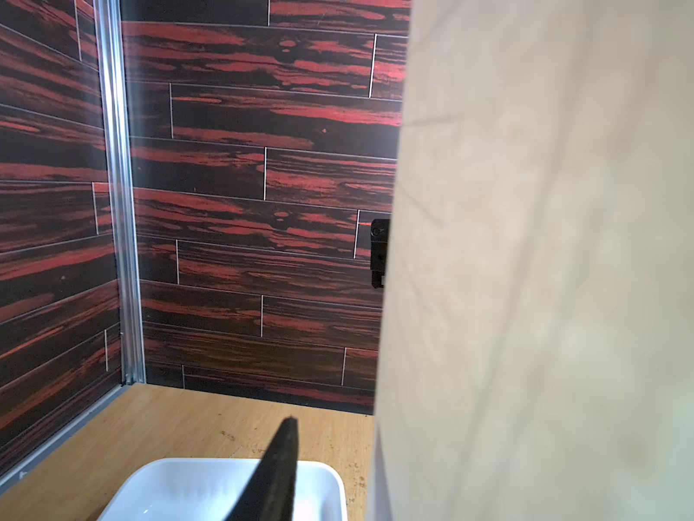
The camera sees the spot at (380, 37) at a depth of 606 mm.
The spot at (380, 37) lies at a distance from the spot at (141, 138) of about 568 mm.
The image puts the spot at (321, 479) at a depth of 479 mm.
The range from the camera to the spot at (323, 381) is 762 mm.
From the lens, the spot at (141, 138) is about 653 mm away.
As far as I can tell, the spot at (128, 348) is 728 mm from the camera.
The camera depth at the spot at (37, 430) is 542 mm.
